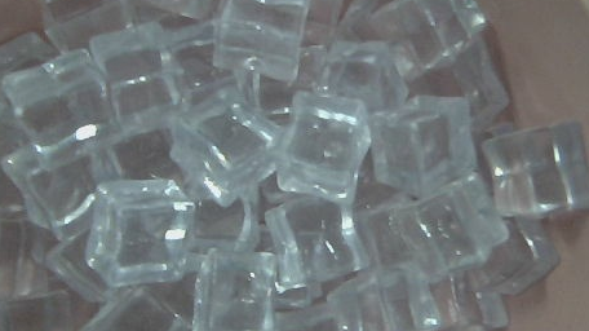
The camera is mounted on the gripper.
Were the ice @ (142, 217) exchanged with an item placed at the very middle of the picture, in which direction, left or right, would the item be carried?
left
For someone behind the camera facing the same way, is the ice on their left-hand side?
yes
